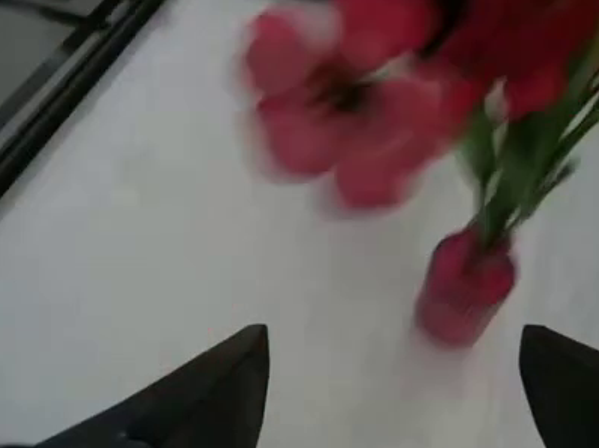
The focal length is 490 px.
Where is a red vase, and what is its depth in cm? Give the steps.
Position in the image: (470, 275)
Endpoints: (427, 276), (502, 301)
Apparent span = sqrt((502 - 427)**2 + (301 - 276)**2) = 79 px
Real span ~ 5.3 cm
Distance = focal length * real span / apparent span = 490 * 5.3 / 79 = 32.9 cm
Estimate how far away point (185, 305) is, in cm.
40.7
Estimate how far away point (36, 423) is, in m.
0.358
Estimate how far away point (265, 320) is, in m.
0.402
